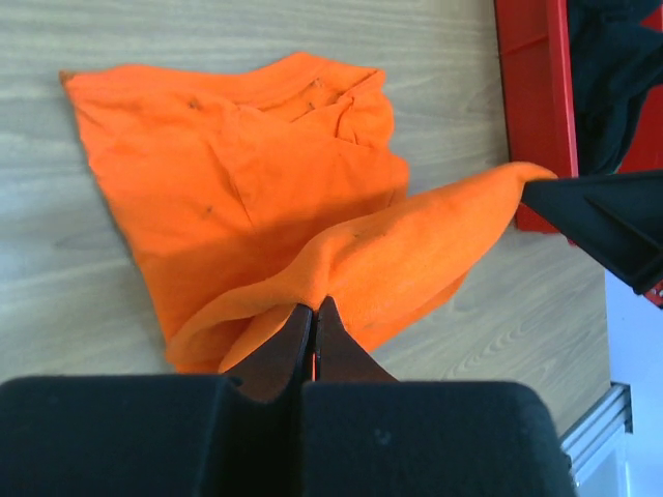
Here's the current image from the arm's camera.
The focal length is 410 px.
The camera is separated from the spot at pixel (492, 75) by 0.45 m.
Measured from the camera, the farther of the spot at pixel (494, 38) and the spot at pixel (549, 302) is the spot at pixel (549, 302).
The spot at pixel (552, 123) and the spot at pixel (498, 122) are 0.06 m apart.
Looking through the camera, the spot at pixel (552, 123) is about 0.41 m away.
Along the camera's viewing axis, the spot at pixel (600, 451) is 0.65 m out.
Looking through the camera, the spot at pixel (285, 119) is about 0.30 m away.
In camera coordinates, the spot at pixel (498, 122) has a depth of 0.46 m.
